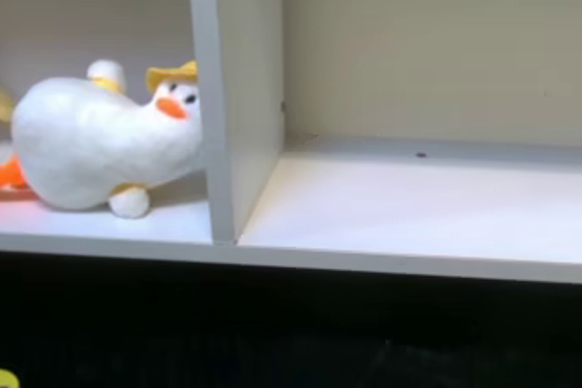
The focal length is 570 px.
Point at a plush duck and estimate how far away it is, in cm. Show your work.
Location: (104, 147)
Edge pixels: (65, 208), (67, 79)
Size in pixels = sqrt((67 - 65)**2 + (208 - 79)**2) = 129 px
True size ~ 7.4 cm
Distance = focal length * true size / size in pixels = 570 * 7.4 / 129 = 32.7 cm
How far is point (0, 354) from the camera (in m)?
0.367
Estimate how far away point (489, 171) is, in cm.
42.0
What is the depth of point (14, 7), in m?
0.408
